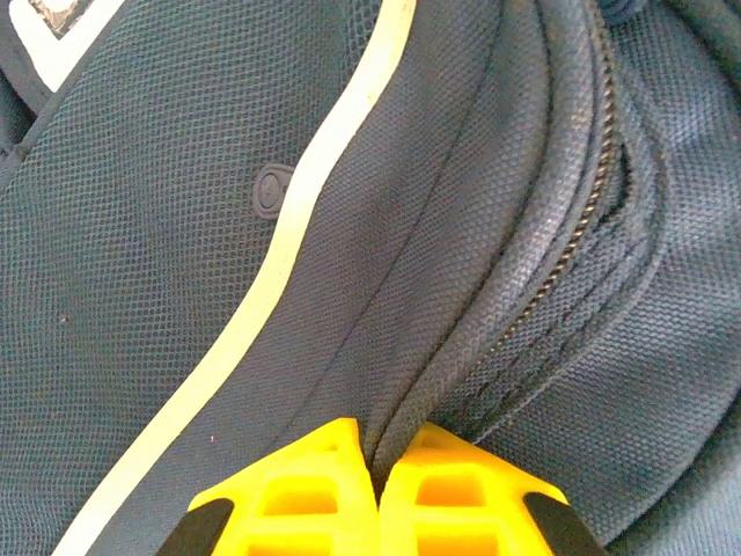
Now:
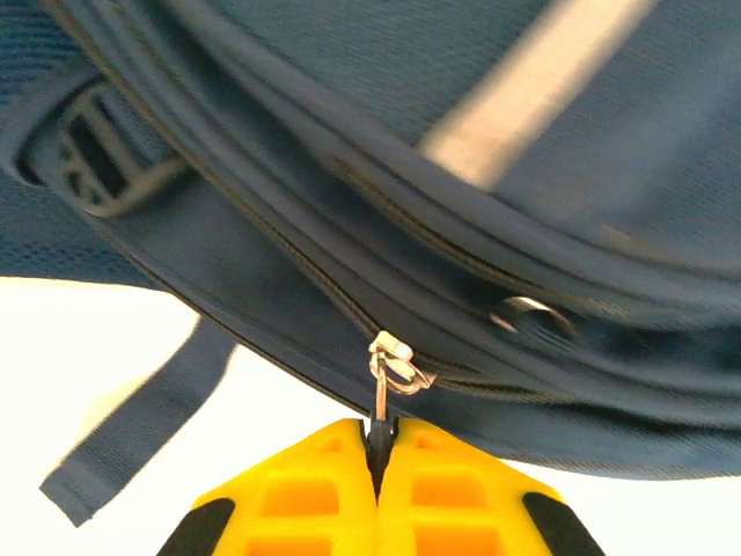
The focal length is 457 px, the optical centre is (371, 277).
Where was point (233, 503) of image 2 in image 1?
on the gripper
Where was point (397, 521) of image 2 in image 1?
on the gripper
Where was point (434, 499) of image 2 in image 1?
on the gripper
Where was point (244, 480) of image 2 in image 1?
on the gripper
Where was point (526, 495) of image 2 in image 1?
on the gripper
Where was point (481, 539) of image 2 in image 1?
on the gripper
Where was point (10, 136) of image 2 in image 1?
out of view
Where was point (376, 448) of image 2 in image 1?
on the gripper
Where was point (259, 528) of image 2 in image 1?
on the gripper
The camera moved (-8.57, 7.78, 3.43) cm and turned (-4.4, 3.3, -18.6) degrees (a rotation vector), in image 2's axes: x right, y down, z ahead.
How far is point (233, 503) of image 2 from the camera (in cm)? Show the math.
Same point in image 1: it moves with the camera, so can't triangulate
Depth ~ 6.2 cm
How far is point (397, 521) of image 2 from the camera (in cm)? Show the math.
Same point in image 1: it moves with the camera, so can't triangulate
Depth ~ 5.8 cm
